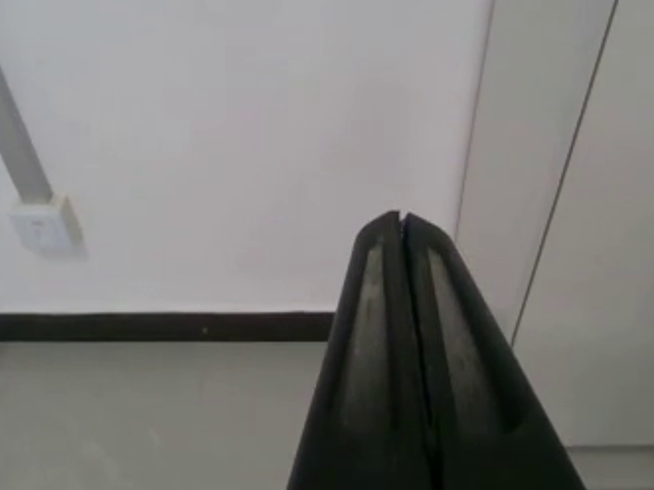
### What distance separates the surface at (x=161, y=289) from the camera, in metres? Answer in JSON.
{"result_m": 0.985}

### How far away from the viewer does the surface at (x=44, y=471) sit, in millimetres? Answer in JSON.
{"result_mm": 923}

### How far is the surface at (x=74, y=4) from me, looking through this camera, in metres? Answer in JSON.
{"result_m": 0.689}

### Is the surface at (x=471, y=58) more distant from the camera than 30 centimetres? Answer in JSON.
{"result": true}

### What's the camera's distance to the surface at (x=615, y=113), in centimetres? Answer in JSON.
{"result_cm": 42.8}

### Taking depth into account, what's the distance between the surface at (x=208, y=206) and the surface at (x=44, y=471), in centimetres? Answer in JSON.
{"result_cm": 44.6}

